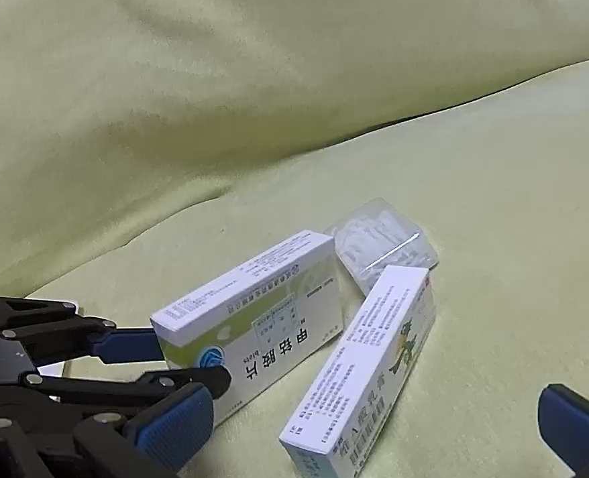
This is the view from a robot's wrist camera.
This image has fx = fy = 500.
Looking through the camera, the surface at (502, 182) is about 386 millimeters away.
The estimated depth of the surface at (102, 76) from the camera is 539 millimeters.
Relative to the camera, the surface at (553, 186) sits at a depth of 350 millimeters.
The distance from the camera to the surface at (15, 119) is 523 millimeters.
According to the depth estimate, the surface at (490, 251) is 314 millimeters from the camera.
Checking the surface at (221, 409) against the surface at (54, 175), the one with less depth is the surface at (221, 409).
